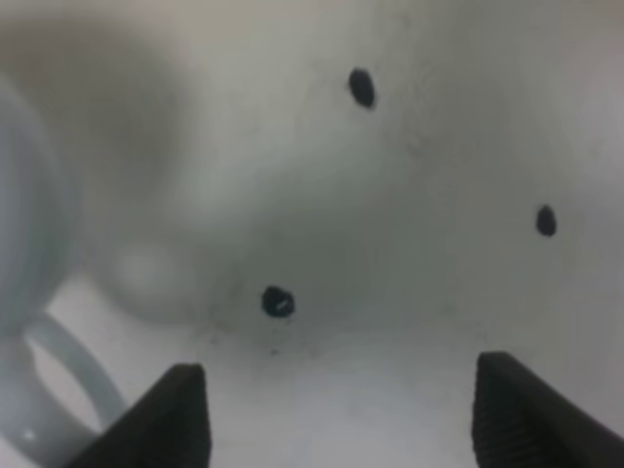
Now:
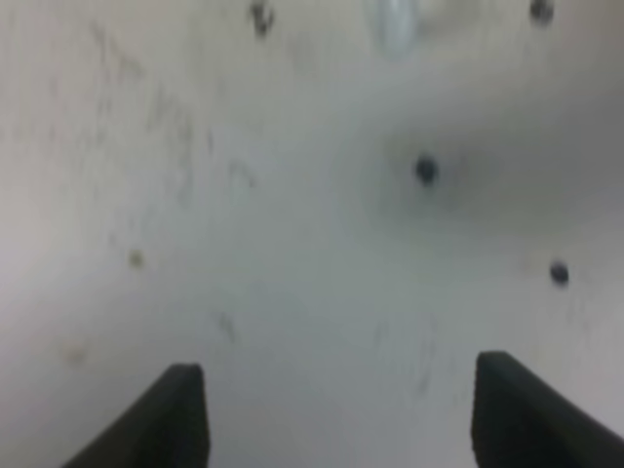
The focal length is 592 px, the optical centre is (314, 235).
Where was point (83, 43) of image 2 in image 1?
out of view
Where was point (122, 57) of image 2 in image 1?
out of view
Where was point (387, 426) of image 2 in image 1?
out of view
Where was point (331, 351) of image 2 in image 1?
out of view
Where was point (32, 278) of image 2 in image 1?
out of view
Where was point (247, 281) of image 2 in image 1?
out of view
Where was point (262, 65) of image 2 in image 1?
out of view
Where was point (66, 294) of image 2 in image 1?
out of view
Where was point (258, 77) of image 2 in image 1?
out of view
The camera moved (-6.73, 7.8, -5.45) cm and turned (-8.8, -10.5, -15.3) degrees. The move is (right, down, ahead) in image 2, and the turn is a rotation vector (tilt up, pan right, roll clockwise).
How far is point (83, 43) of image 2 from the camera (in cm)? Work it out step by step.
Match in image 1: out of view, so can't triangulate
Depth ≈ 22.9 cm
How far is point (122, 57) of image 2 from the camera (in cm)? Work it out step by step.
Match in image 1: out of view, so can't triangulate
Depth ≈ 23.0 cm
